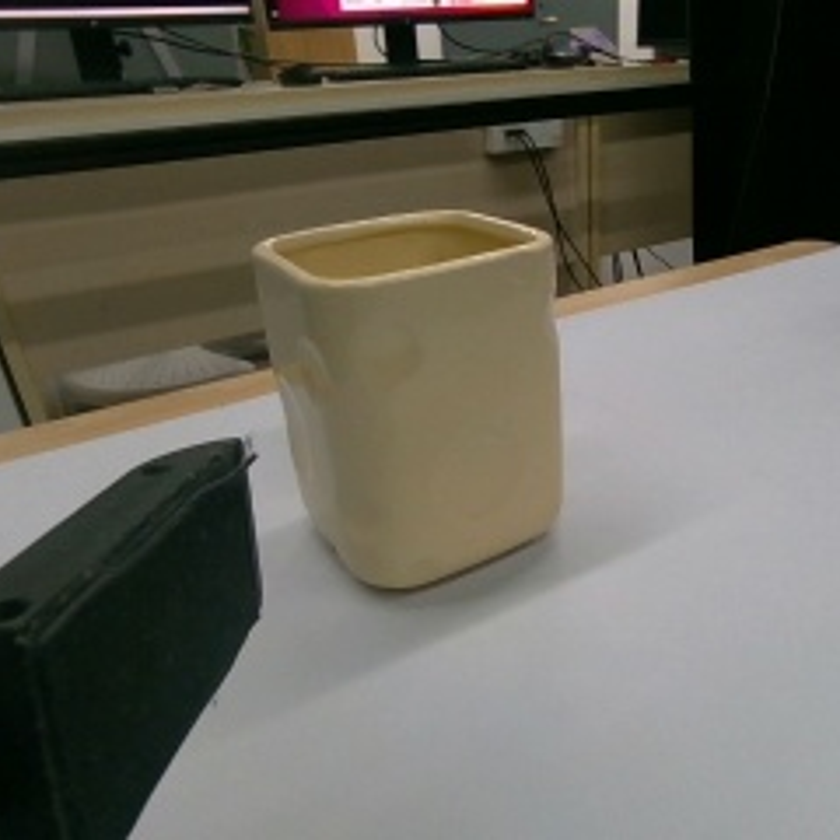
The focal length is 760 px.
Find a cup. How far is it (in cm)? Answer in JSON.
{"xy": [404, 299], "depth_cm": 21.1}
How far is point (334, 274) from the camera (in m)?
0.274
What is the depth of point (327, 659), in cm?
23.1
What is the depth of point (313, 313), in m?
0.213
